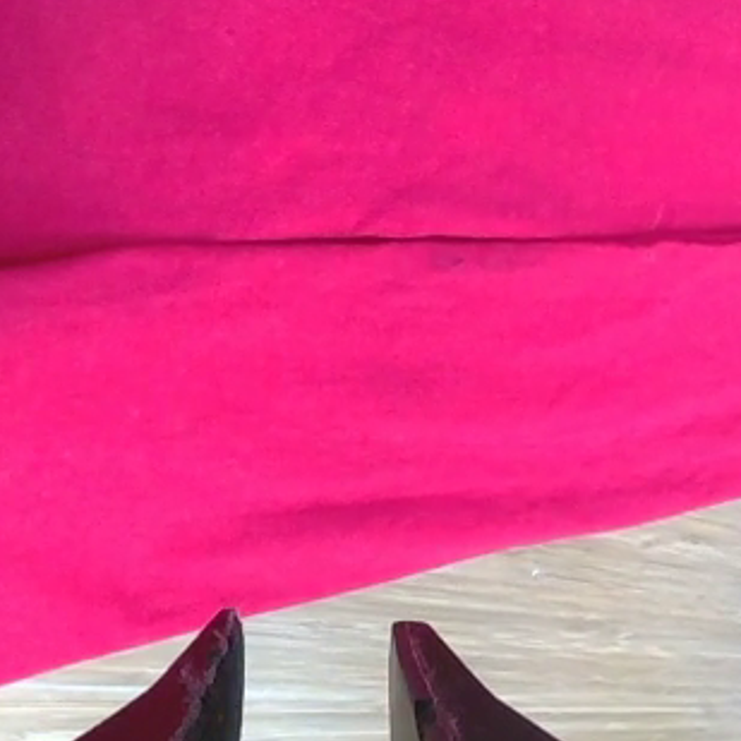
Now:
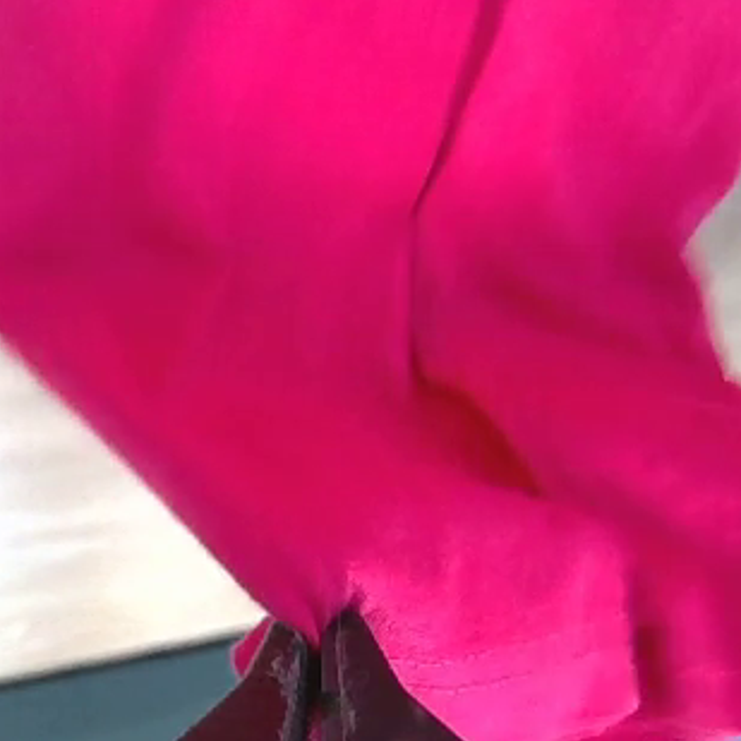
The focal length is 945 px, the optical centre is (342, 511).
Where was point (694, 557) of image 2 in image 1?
out of view
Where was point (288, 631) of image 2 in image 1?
on the gripper
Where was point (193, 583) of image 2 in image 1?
out of view
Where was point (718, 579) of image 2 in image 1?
out of view
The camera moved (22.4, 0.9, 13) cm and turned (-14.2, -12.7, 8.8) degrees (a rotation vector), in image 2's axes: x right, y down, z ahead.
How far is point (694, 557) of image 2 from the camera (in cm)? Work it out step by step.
In image 1: out of view, so can't triangulate
Depth by eye ~ 21.7 cm
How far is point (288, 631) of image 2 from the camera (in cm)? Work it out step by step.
In image 1: it moves with the camera, so can't triangulate
Depth by eye ~ 13.2 cm
